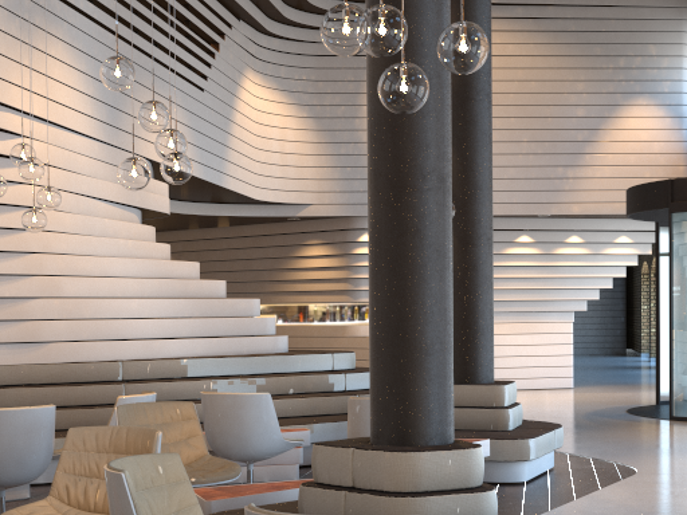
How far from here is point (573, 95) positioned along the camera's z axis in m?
17.7

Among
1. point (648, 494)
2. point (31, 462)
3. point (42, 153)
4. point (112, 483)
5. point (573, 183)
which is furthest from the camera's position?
point (573, 183)

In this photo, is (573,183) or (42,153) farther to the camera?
(573,183)

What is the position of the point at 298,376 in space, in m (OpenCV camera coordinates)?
(-0.41, 1.08, 10.66)

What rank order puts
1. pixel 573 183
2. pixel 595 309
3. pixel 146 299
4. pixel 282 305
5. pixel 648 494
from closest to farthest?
pixel 648 494 → pixel 146 299 → pixel 573 183 → pixel 282 305 → pixel 595 309

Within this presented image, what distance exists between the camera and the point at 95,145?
10787 mm

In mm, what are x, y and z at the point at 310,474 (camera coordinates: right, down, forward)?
(-265, 1744, 9414)

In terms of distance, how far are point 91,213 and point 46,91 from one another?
1282 mm

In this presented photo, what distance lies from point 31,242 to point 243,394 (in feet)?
8.59

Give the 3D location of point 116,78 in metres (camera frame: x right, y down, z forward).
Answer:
(-1.09, -0.85, 5.74)

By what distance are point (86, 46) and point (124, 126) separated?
1.08 metres

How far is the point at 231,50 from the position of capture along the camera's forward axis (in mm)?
15611

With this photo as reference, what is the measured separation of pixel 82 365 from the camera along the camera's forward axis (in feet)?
31.8

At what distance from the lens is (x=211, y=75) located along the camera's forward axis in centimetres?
1455

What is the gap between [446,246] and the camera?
5.20m

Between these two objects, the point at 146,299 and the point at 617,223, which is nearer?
the point at 146,299

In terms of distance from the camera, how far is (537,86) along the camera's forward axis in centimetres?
1771

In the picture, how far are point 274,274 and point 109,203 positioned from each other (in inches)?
318

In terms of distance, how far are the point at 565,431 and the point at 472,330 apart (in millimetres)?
3542

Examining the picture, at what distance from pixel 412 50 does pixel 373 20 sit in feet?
4.38

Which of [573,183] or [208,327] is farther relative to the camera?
[573,183]

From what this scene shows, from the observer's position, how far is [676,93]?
58.5 ft

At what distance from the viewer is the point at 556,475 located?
9178 mm
